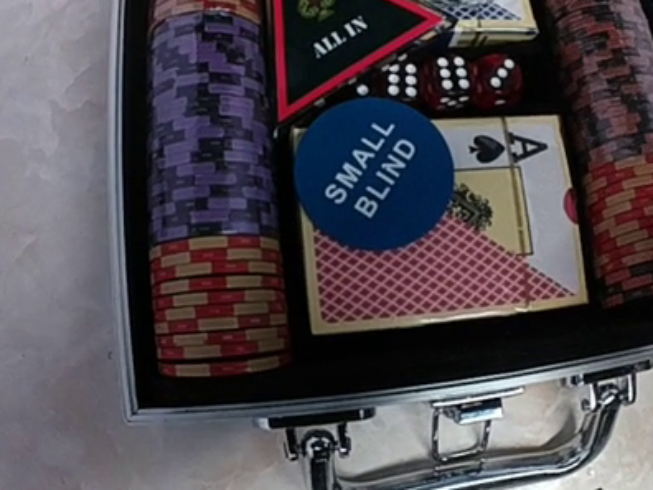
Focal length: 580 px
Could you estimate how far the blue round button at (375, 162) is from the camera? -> 17.4 centimetres
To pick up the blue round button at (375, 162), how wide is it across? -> 4.8 centimetres
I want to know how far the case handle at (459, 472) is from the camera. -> 18.4 centimetres
